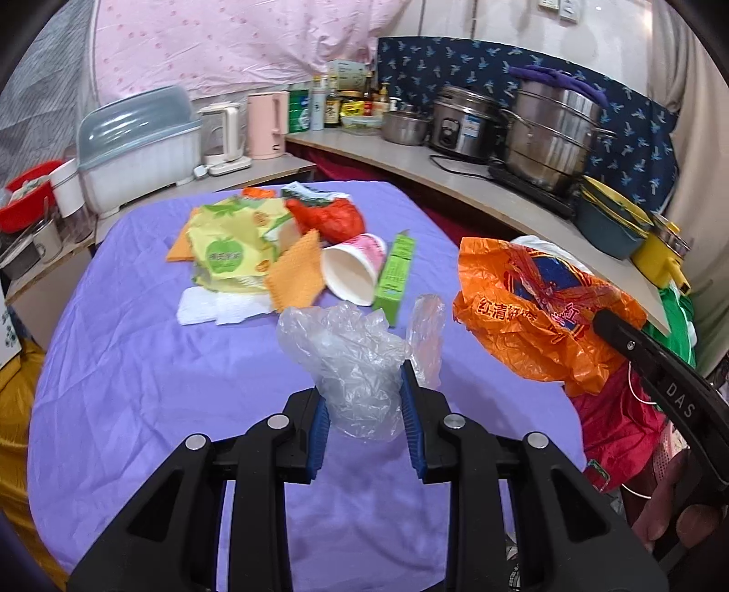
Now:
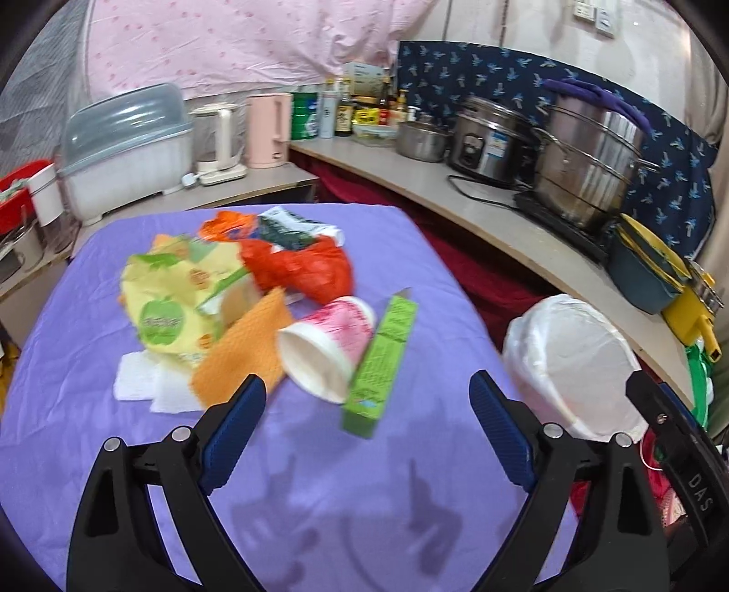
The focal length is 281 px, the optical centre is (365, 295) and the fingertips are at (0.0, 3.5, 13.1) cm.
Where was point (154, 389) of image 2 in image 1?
[218, 309]
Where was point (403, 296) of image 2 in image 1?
[404, 234]
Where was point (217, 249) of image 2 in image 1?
[268, 201]
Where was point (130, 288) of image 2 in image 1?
[196, 232]
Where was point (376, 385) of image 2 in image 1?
[395, 283]
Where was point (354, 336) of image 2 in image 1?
[374, 256]
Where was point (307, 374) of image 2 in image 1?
[340, 286]
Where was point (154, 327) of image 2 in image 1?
[218, 260]
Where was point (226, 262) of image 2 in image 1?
[277, 209]
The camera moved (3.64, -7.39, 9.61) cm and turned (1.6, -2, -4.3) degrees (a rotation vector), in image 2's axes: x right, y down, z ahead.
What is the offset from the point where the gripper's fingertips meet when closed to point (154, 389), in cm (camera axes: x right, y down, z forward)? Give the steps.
Match in image 1: (218, 309)
Lens distortion: too large to triangulate
Depth ≈ 19.3 cm
Right of the camera ≈ -19.3 cm
Down from the camera ≈ 8.6 cm
From the fingertips = (right, down, depth) − fingertips = (-19.3, 8.6, 19.3) − (0.0, 3.5, 13.1) = (-19.3, 5.1, 6.2) cm
Is that point where the fingertips would close? no
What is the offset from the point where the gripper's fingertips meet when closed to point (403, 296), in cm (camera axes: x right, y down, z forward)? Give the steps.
Match in image 1: (404, 234)
Lens distortion: small
Without the rotation = (404, 234) rotated by (-1.6, 2, 4.3) degrees = (418, 245)
Parallax in y = 245 − 296 = -51 px
Pixels from centre = 245 − 295 = -50 px
Depth = (focal length × move down − pixels from centre × move ahead) ÷ parallax = (281 × (-7.39) − (-50) × 9.61) ÷ (-51) = (-2076.59 − (-480.5)) ÷ (-51) = -1596.09 ÷ (-51) = 31.3 cm
Right of the camera = (x − centre x) × depth ÷ focal length = (403 − 365) × 31.3 ÷ 281 = 4.2 cm
Down from the camera = (y − centre y) × depth ÷ focal length = (296 − 295) × 31.3 ÷ 281 = 0.1 cm
From the fingertips = (right, down, depth) − fingertips = (4.2, 0.1, 31.3) − (0.0, 3.5, 13.1) = (4.2, -3.4, 18.2) cm
Is that point where the fingertips would close? no
